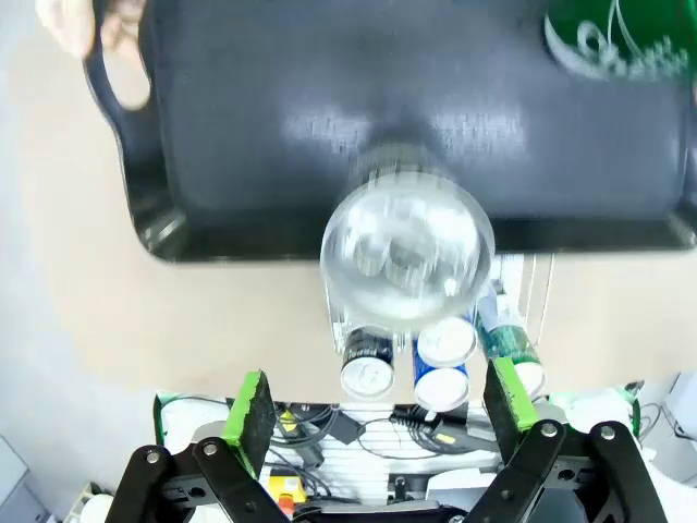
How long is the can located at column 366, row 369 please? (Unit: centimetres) Judging from the image, the can located at column 366, row 369 is about 6.7 cm long.
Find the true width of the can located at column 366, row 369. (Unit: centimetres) The breadth of the can located at column 366, row 369 is about 4.6 cm.
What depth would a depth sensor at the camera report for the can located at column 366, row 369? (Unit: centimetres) The depth of the can located at column 366, row 369 is 36.3 cm.
